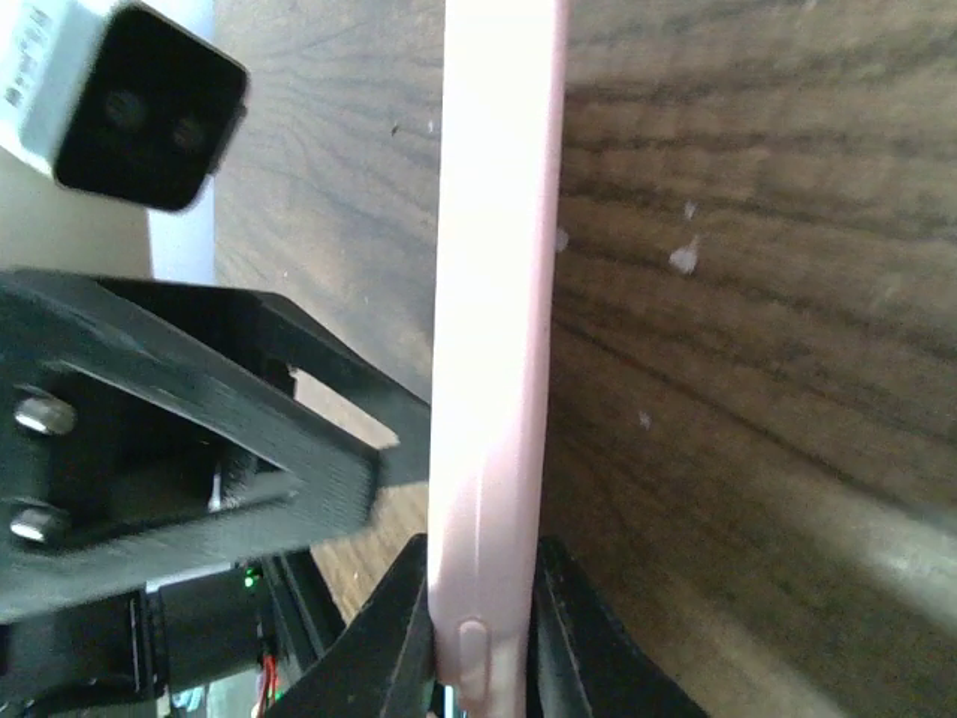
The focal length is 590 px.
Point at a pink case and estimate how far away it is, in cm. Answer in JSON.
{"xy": [503, 44], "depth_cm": 5.5}
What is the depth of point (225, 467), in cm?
16.2
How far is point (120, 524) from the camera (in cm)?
11.8
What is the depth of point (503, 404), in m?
0.059
